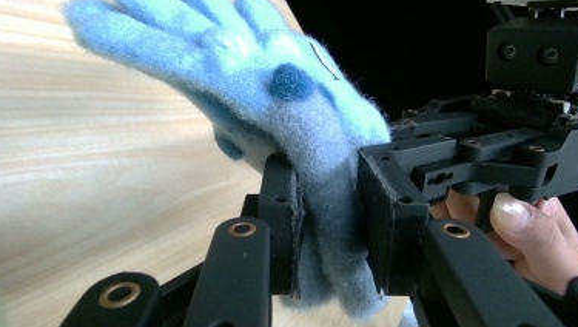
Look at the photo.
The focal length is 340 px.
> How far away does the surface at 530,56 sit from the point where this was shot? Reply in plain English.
The surface at 530,56 is at a depth of 16.0 centimeters.
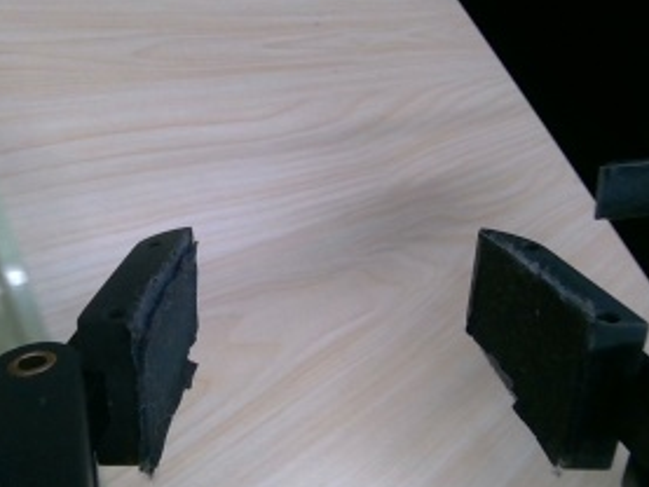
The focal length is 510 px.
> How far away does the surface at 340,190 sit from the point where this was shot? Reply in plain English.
The surface at 340,190 is at a depth of 32.8 centimeters.
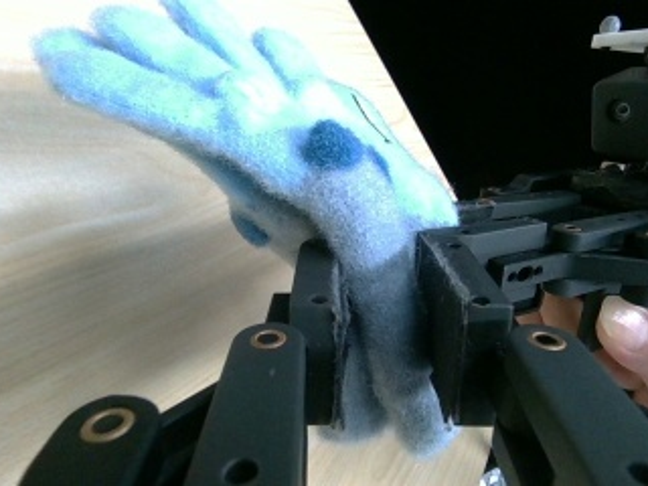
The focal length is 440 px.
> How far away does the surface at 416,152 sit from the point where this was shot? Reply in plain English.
The surface at 416,152 is at a depth of 42.2 centimeters.
